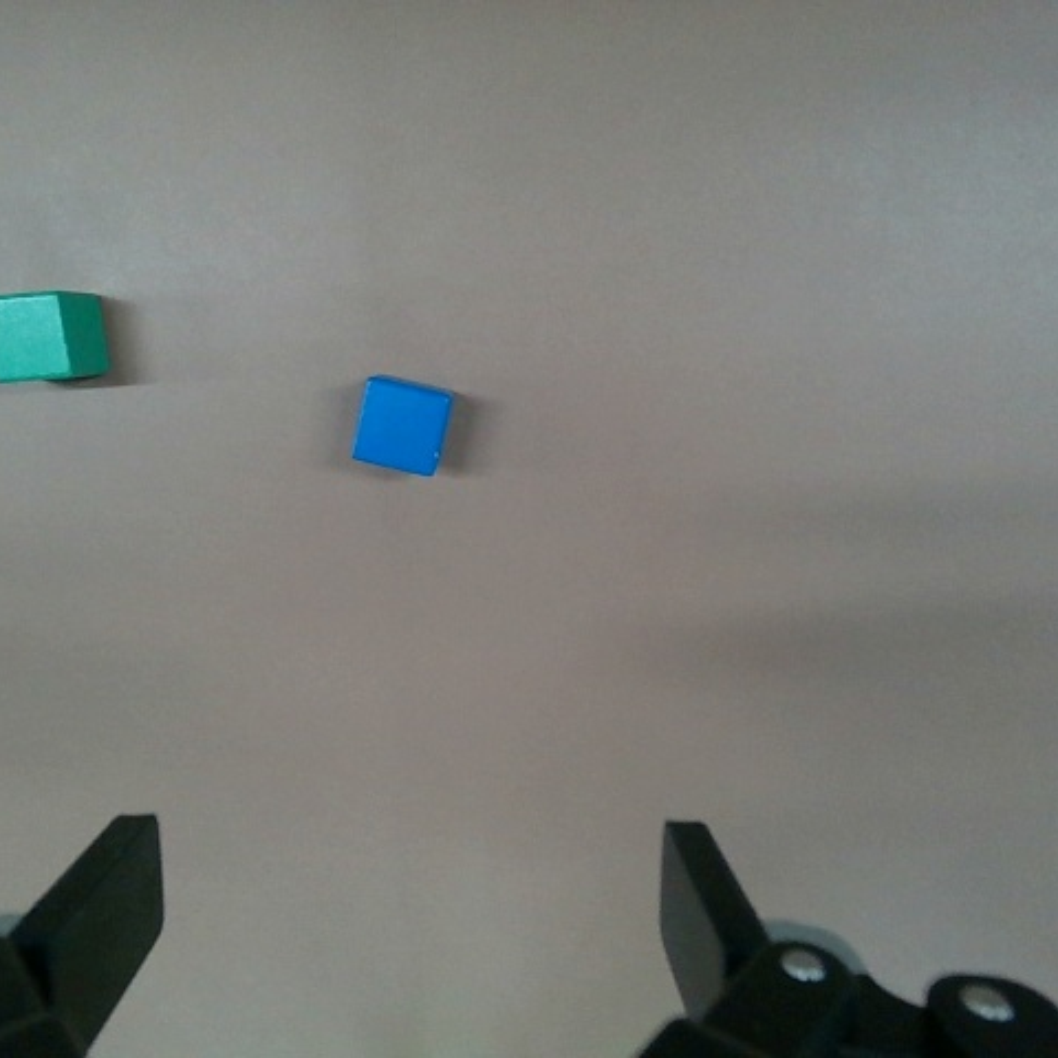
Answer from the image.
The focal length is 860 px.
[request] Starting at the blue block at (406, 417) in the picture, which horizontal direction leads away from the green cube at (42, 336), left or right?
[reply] right
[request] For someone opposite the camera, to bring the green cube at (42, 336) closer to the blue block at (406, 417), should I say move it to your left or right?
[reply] left
